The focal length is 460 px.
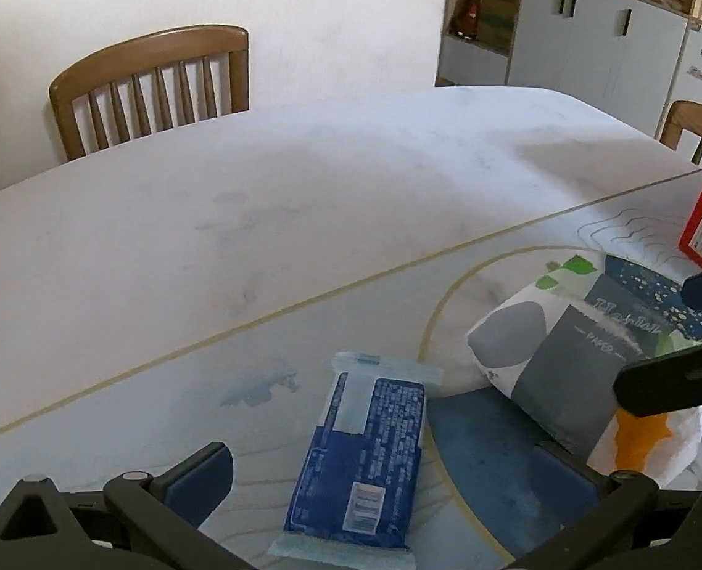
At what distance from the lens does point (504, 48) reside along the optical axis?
240.6 cm

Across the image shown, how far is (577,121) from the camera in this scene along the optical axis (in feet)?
1.71

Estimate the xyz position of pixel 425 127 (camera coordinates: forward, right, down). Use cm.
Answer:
(44.6, 7.3, -16.1)

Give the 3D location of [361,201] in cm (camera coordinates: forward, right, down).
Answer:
(33.0, 0.7, -6.1)

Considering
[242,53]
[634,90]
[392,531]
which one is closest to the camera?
[392,531]

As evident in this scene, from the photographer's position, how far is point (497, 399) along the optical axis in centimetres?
20.3

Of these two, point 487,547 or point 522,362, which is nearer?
point 487,547

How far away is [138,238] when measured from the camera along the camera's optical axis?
0.30m

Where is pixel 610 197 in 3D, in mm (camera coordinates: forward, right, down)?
(367, 232, -85)

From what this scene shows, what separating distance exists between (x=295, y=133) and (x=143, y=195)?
15.7 centimetres

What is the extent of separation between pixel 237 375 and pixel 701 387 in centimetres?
19.1

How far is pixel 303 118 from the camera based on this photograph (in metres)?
0.45

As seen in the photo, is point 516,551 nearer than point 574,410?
Yes

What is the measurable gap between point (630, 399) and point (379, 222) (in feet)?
0.68

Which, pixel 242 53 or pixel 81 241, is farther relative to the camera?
pixel 242 53

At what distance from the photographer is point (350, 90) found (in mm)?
1215

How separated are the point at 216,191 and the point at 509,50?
2.64m

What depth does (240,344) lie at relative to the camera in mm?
226

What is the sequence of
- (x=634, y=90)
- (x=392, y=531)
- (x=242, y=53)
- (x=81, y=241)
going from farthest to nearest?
1. (x=634, y=90)
2. (x=242, y=53)
3. (x=81, y=241)
4. (x=392, y=531)

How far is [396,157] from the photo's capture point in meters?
0.39

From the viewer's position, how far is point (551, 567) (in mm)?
56

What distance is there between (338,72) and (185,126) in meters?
0.84

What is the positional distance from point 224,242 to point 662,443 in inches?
10.49
